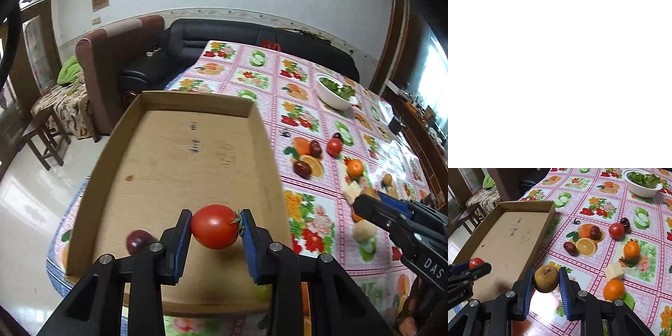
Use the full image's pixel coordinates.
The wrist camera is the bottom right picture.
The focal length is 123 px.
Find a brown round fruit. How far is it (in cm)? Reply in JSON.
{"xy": [546, 278], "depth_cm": 10.3}
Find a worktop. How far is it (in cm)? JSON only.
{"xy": [601, 196], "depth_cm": 33.3}
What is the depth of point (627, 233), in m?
0.227
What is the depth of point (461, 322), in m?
0.046
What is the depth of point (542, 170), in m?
1.407
